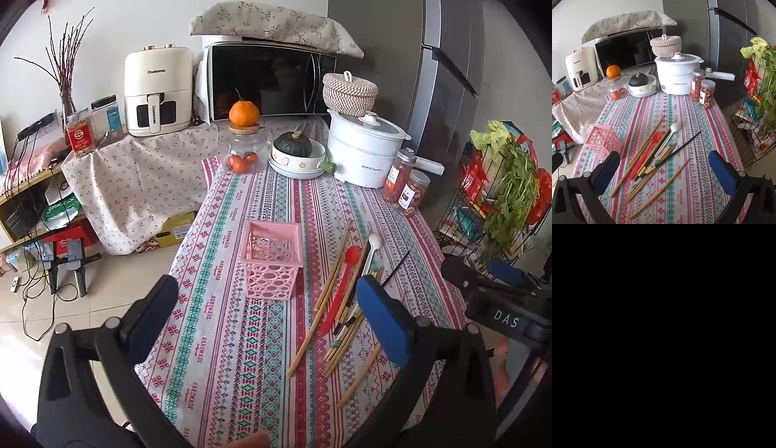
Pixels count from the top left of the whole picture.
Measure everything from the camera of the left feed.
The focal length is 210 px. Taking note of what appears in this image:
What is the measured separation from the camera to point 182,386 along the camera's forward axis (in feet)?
0.616

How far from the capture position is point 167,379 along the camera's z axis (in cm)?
19.0

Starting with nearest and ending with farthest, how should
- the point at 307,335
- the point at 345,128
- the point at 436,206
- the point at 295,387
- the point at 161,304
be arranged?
the point at 161,304 < the point at 295,387 < the point at 307,335 < the point at 345,128 < the point at 436,206

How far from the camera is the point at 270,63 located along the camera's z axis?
0.520m

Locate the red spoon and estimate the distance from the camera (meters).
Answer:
[341,286], 0.322 meters

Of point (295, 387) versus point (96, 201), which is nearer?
point (295, 387)

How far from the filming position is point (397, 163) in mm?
456

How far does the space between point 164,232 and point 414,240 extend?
0.776 m

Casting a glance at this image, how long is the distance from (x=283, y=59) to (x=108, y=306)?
998mm

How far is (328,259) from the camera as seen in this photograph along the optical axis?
0.372m

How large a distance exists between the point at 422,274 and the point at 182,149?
738mm

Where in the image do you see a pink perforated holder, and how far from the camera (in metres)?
(271, 262), 0.247 metres

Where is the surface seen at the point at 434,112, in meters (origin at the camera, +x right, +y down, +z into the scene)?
(0.588, -0.368, 0.500)

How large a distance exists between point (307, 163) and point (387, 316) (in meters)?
0.484

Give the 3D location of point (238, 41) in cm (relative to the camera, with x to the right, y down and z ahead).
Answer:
(-7.7, -48.8, 43.3)

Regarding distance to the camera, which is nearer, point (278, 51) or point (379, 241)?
point (379, 241)

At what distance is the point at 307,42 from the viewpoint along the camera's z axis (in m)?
0.484

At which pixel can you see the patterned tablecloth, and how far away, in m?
(242, 344), 0.249 m

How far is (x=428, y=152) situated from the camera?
0.635m

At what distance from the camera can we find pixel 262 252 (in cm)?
33.2
